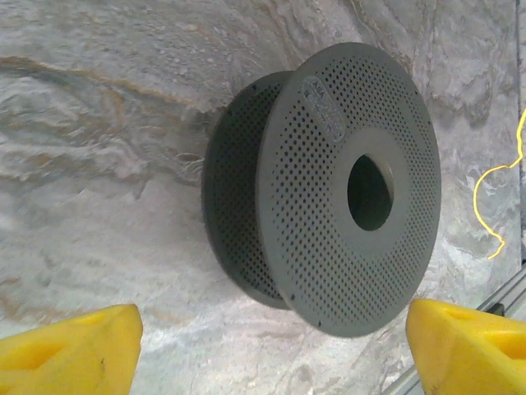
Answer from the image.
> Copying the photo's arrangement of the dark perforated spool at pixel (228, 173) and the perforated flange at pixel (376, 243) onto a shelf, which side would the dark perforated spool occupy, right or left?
Left.
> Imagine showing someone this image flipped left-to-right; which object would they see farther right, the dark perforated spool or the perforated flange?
The dark perforated spool.
